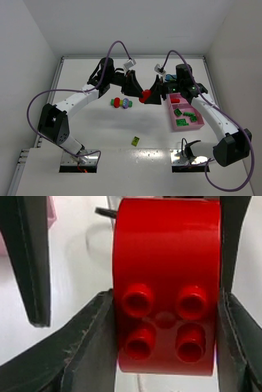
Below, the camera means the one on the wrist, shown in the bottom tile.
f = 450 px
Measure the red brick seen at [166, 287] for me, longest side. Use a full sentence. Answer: The object referred to as the red brick seen at [166, 287] is roughly 2.3 inches long.
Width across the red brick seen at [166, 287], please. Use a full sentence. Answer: The red brick seen at [166, 287] measures 1.2 inches across.
